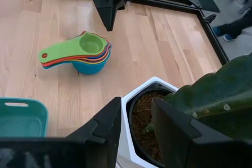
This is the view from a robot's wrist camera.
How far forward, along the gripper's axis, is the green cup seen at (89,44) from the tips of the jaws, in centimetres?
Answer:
25.1 centimetres
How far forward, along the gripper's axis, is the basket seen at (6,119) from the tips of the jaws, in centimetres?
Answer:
14.2 centimetres
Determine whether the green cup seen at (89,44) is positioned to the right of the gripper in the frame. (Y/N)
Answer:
N
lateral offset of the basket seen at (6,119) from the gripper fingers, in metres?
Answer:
Left 0.213 metres
